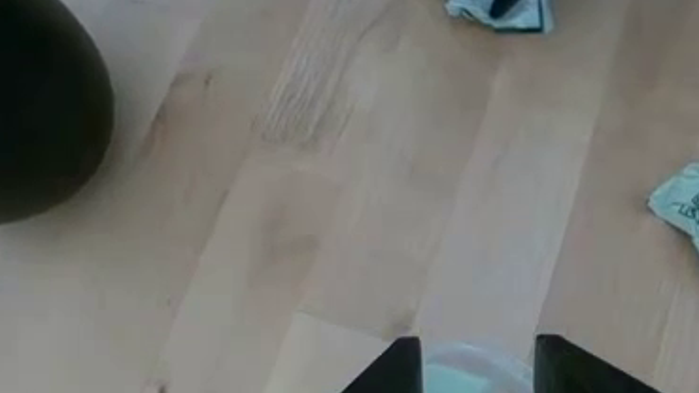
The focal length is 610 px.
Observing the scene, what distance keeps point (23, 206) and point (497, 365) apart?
194 mm

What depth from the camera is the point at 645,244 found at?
233mm

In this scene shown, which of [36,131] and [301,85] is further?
[301,85]

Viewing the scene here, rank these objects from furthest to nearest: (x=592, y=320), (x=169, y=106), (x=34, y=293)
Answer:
(x=169, y=106), (x=34, y=293), (x=592, y=320)

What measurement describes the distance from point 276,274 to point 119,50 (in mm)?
138

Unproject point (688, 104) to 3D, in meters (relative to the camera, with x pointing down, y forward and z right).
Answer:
(-0.040, 0.250, 0.145)

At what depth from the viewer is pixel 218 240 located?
265 millimetres

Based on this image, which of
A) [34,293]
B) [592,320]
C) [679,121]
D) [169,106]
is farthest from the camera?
[169,106]

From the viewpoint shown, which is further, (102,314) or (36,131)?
(102,314)

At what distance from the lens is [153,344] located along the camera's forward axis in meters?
0.254

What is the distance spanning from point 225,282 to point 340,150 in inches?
2.92

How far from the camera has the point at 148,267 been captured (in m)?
0.266

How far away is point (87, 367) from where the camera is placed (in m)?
0.255

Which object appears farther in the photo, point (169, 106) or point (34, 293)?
point (169, 106)

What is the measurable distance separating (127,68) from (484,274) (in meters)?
0.192

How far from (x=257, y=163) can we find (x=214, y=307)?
0.065 m

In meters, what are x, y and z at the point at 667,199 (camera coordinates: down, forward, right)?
(0.001, 0.235, 0.129)

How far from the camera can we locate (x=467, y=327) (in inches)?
9.23

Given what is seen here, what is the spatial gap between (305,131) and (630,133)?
0.459 ft

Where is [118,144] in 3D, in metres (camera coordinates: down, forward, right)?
(-0.023, 0.290, -0.103)

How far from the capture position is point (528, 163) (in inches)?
9.98

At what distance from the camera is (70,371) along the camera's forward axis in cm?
25.6

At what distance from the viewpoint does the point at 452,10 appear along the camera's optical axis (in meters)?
0.282
